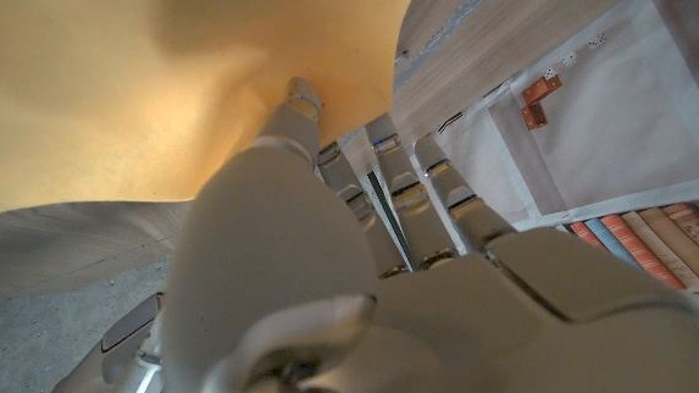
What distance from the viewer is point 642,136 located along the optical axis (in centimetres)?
32.8

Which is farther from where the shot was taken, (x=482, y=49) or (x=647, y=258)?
(x=647, y=258)

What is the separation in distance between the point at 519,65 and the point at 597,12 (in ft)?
0.263

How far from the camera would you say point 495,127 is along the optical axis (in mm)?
464

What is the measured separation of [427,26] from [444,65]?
0.087 meters

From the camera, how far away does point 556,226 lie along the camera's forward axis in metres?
0.434

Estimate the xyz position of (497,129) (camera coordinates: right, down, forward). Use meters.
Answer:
(0.243, -0.100, 0.464)

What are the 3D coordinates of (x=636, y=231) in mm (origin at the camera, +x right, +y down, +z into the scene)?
(360, 41, 359)

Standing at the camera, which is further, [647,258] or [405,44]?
[647,258]

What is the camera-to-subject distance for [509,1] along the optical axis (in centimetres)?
20.3

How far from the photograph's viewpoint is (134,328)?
0.643 feet

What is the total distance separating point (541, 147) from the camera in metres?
0.419

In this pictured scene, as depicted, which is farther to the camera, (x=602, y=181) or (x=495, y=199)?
(x=495, y=199)

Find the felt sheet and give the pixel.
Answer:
[136, 77]

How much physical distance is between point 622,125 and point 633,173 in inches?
2.21

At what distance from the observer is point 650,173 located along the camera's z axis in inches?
13.06

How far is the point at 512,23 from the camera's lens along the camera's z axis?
0.794ft
